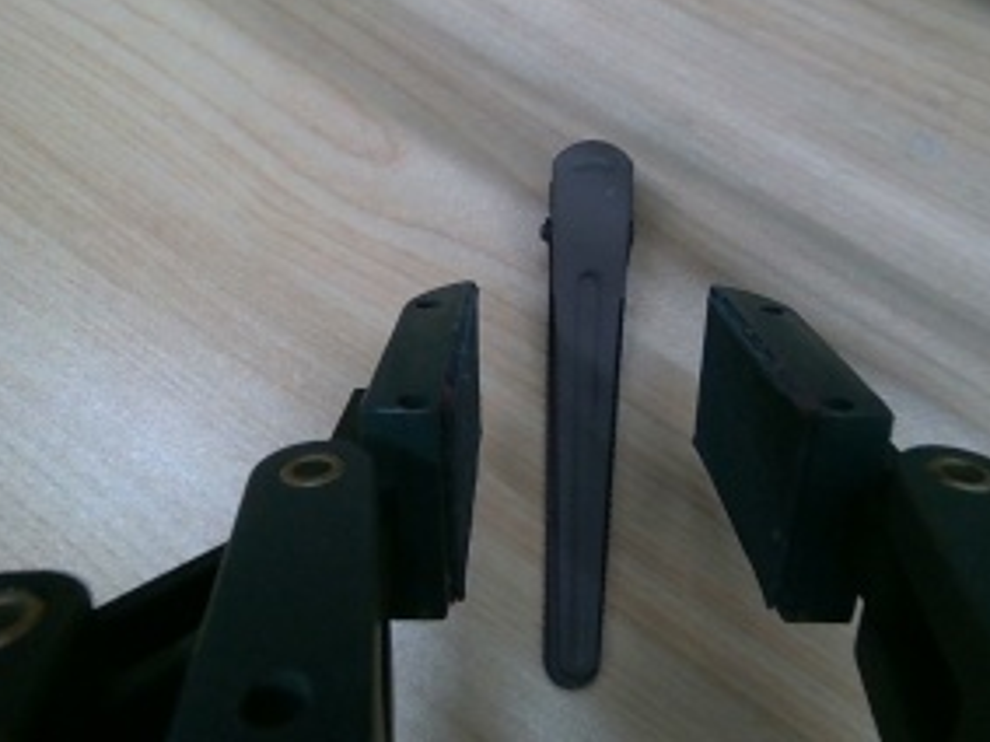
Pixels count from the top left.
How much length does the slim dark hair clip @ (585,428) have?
3.1 inches
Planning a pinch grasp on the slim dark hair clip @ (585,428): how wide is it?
0.4 inches
